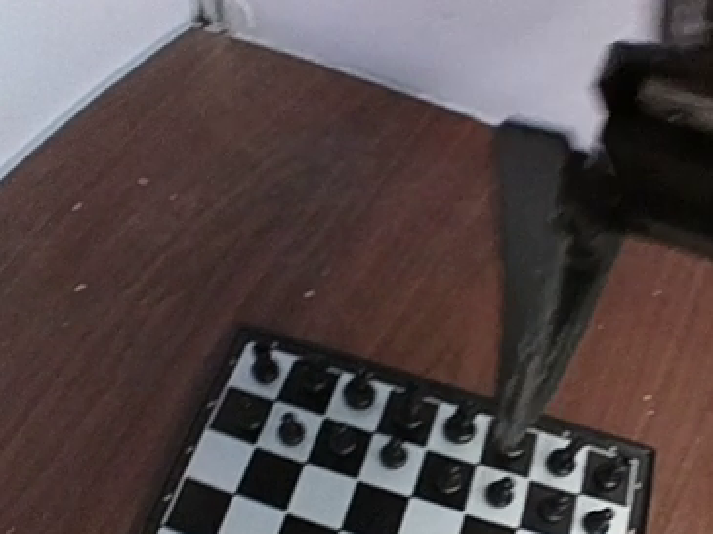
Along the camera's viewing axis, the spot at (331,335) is 43.9 centimeters out.
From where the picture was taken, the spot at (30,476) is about 37.1 centimeters away.
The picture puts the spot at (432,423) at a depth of 37.9 centimeters.
